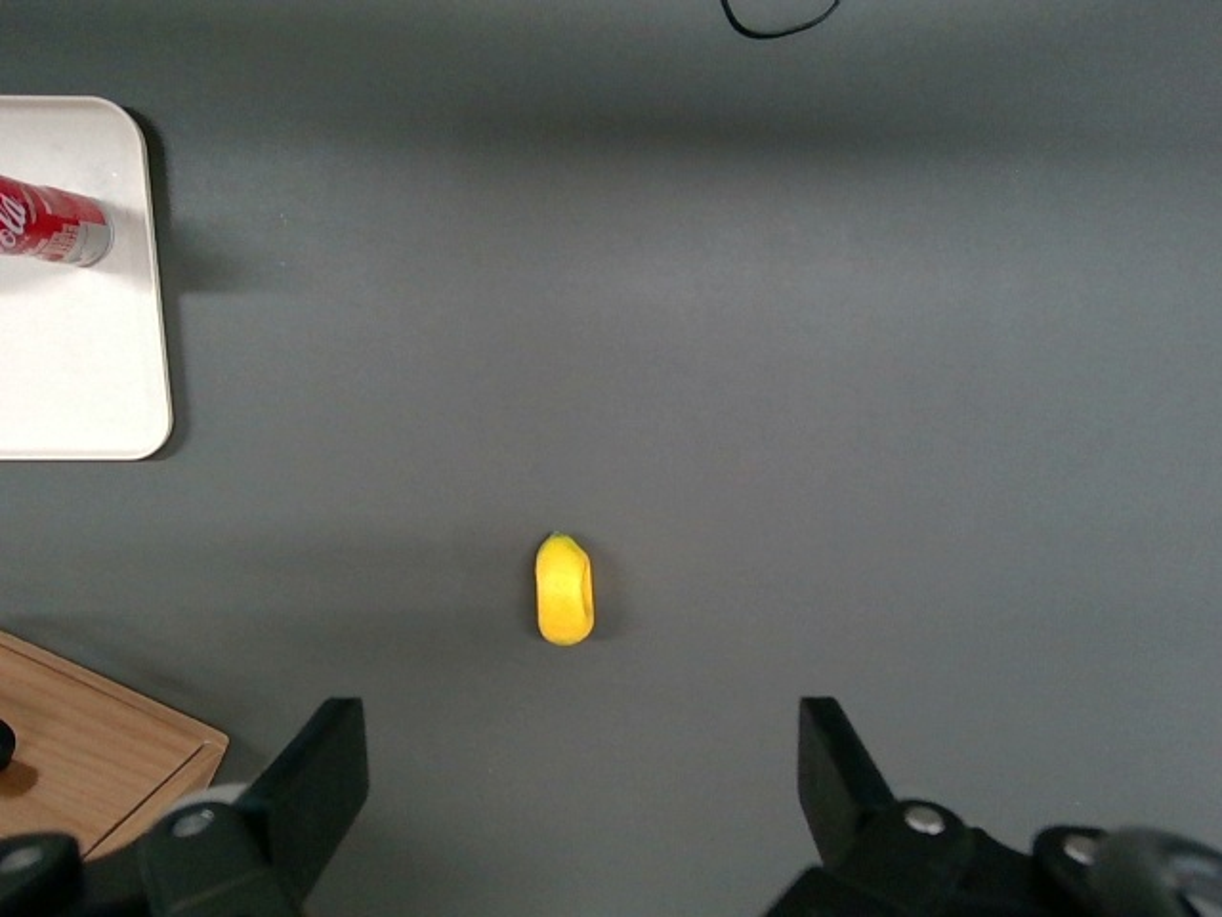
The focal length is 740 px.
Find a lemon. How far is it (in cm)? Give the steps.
Pixel: (566, 587)
Endpoints: (564, 535), (564, 646)
Size in pixels = 646 - 535 = 111 px
Actual size: about 8.5 cm
Depth = focal length * actual size / size in pixels = 740 * 8.5 / 111 = 56.7 cm
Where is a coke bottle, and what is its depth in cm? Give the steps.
Pixel: (54, 218)
Endpoints: (47, 260), (59, 190)
Size in pixels = sqrt((59 - 47)^2 + (260 - 190)^2) = 71 px
Actual size: about 4.9 cm
Depth = focal length * actual size / size in pixels = 740 * 4.9 / 71 = 51.1 cm
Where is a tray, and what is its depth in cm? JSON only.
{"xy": [75, 362], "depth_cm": 56.7}
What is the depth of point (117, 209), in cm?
55.0
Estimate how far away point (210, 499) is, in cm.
58.7
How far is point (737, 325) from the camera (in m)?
0.571
